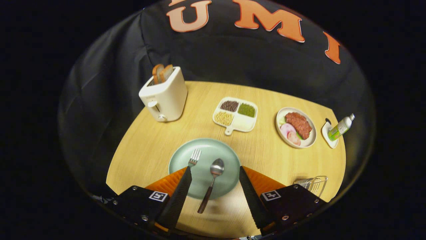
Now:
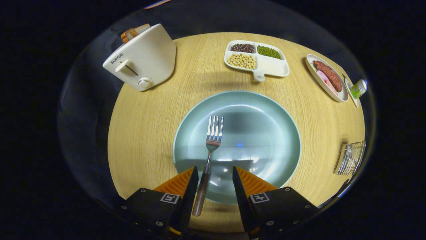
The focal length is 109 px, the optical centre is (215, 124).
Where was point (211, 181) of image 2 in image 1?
hidden
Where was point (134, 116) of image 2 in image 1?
[148, 136]
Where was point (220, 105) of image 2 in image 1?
[201, 145]
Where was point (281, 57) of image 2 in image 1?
[254, 115]
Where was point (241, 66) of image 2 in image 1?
[221, 122]
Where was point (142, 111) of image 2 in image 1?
[155, 135]
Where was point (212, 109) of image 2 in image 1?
[195, 146]
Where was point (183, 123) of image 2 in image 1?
[178, 149]
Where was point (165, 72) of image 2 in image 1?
[176, 115]
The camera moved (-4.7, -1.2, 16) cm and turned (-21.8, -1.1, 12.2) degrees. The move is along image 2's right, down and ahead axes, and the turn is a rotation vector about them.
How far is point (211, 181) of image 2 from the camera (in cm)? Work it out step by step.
Match in image 1: hidden, so can't triangulate
Depth ~ 16.8 cm
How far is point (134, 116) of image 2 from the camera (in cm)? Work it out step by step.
Match in image 1: (148, 136)
Lens distortion: too large to triangulate
Depth ~ 24.5 cm
